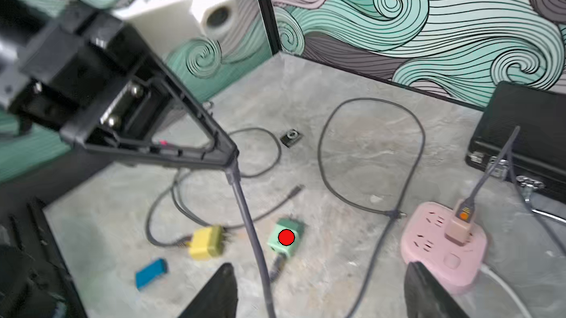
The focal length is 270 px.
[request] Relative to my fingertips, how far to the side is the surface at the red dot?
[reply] 4.8 cm to the left.
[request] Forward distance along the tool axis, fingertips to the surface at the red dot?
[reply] 23.5 cm.
